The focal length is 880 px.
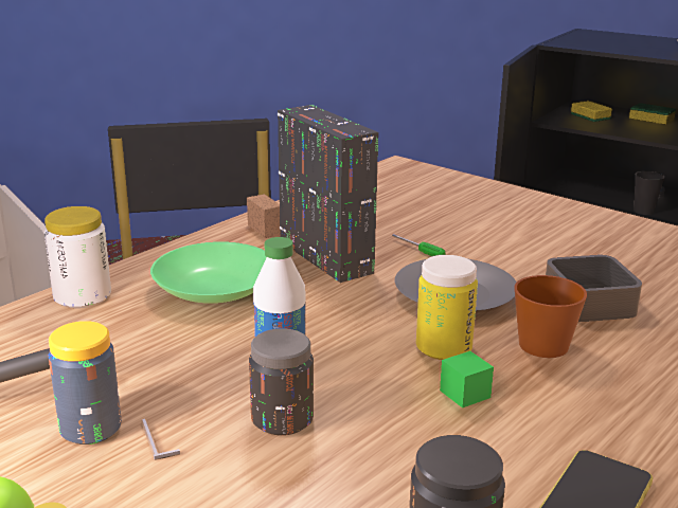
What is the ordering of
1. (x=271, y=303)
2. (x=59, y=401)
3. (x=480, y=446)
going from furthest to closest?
(x=271, y=303) > (x=59, y=401) > (x=480, y=446)

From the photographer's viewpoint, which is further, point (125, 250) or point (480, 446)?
point (125, 250)

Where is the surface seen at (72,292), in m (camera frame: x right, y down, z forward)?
(-0.350, 0.051, 1.141)

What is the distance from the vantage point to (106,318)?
3.720 ft

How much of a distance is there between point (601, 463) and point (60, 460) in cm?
52.9

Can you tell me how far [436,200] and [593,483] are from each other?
0.772 meters

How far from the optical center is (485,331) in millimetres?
1114

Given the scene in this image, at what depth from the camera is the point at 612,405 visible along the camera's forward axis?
967mm

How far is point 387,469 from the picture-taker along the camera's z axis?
0.860 meters

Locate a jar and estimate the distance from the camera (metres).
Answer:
(77, 256), 1.122 metres

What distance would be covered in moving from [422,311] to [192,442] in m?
0.312

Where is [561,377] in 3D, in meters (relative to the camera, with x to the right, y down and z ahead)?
(0.255, 0.141, 1.019)

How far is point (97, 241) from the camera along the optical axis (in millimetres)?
1135

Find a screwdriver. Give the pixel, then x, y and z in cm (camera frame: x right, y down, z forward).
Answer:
(425, 247), at (12.9, -1.0, 132.2)

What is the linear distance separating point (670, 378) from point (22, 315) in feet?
2.632

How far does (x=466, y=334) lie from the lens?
103.7 centimetres

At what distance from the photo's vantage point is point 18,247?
1928 millimetres

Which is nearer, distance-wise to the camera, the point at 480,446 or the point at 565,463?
the point at 480,446

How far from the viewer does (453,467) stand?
2.321 ft
